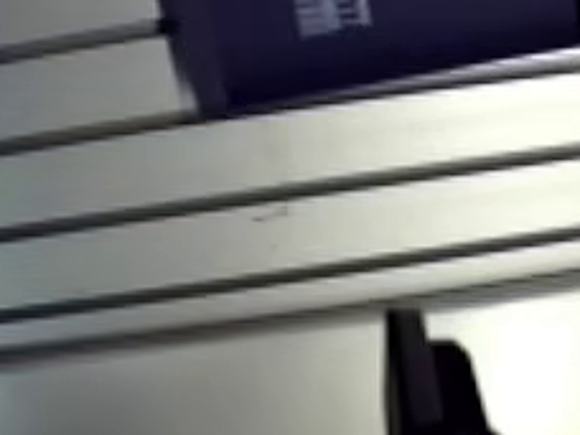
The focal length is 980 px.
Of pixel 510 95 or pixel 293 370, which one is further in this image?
pixel 293 370

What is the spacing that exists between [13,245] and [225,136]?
5.33 inches

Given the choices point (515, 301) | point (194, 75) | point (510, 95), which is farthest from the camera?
point (515, 301)

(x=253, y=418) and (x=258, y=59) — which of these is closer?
(x=258, y=59)

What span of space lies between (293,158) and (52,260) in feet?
0.484

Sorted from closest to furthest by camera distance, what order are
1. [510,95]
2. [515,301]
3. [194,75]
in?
1. [194,75]
2. [510,95]
3. [515,301]

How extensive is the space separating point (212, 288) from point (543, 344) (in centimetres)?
19.7

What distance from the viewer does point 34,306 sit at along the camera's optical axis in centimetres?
55.3

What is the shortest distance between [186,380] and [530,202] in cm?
22.2

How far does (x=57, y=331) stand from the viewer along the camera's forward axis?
21.87 inches

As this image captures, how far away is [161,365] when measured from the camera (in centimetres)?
55.6

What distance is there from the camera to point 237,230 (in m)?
0.536

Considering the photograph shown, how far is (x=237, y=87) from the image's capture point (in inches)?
19.56

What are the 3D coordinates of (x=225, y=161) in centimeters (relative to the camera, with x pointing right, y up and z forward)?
(-3.4, 3.0, 52.0)

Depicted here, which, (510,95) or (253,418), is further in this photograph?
(253,418)

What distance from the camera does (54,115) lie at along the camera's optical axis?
0.506 m

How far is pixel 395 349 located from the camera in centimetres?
15.3

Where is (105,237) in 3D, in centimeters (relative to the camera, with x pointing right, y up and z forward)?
(-10.2, -1.1, 53.4)

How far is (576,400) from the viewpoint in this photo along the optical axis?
57.8 cm

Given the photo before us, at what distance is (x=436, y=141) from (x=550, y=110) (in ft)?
0.215

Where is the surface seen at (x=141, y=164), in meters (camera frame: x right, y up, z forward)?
(-0.080, 0.029, 0.519)

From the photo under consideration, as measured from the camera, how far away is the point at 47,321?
554 millimetres

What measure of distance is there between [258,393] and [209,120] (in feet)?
0.538
